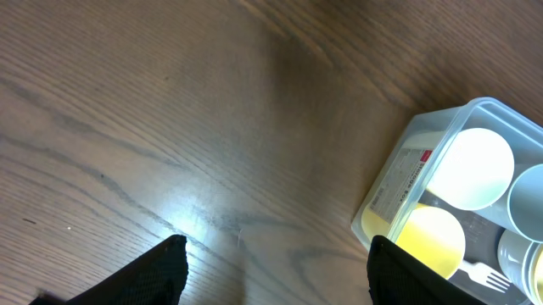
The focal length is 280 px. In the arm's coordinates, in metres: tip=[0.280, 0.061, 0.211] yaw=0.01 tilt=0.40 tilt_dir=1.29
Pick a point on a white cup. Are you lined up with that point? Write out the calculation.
White cup: pixel (515, 212)
Where the gripper would land: (249, 168)
Gap right in the picture ~ 0.253 m
Gap up in the picture ~ -0.034 m
Picture right, in the arm's axes = (cos(yaw), sin(yaw)) = (cos(0.01), sin(0.01)) = (1.000, 0.010)
Picture up, in the arm's axes = (-sin(yaw), cos(yaw)) = (-0.010, 1.000)
Move = gap right * picture right + gap up * picture up = 0.253 * (1.000, 0.010) + (-0.034) * (-0.010, 1.000) = (0.253, -0.031) m
Goal = tip + move = (0.280, 0.061) + (0.253, -0.031) = (0.533, 0.030) m
Length of the move = sqrt(0.253**2 + (-0.031)**2) = 0.255 m
Lined up (within 0.02 m)? 0.255 >= 0.02, so no
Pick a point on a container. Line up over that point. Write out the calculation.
Container: pixel (396, 191)
Where the gripper would land: (249, 168)
Gap right in the picture ~ 0.141 m
Gap up in the picture ~ -0.015 m
Picture right, in the arm's axes = (cos(yaw), sin(yaw)) = (cos(0.01), sin(0.01)) = (1.000, 0.010)
Picture up, in the arm's axes = (-sin(yaw), cos(yaw)) = (-0.010, 1.000)
Move = gap right * picture right + gap up * picture up = 0.141 * (1.000, 0.010) + (-0.015) * (-0.010, 1.000) = (0.141, -0.014) m
Goal = tip + move = (0.280, 0.061) + (0.141, -0.014) = (0.421, 0.047) m
Length of the move = sqrt(0.141**2 + (-0.014)**2) = 0.142 m
Lined up before the move (within 0.02 m)? 0.142 >= 0.02, so no
